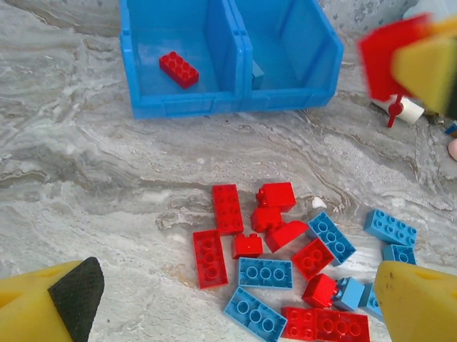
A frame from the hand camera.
is a 2 centimeters opening between the fingers wide enough for the red lego located at column 172, row 63? True or false?
=> False
How must the red lego located at column 172, row 63 translate in the camera frame (left/right, up/down, forward/back) to arrive where the bright blue rectangular plastic bin located at column 197, row 28 is?
=> Right by 3.2 centimeters, then up by 9.4 centimeters, then forward by 7.1 centimeters
in the picture, is the bright red rectangular plastic brick located at column 227, row 210 down or up relative to the red lego located at column 172, row 63?
=> Down
Fingers open to 7 centimeters. Is the bright red rectangular plastic brick located at column 227, row 210 too wide for them? True or false?
=> False
Is the bright blue rectangular plastic bin located at column 197, row 28 a place that the bright red rectangular plastic brick located at column 227, row 210 reaches by moving closer to the camera or farther from the camera?
=> Farther
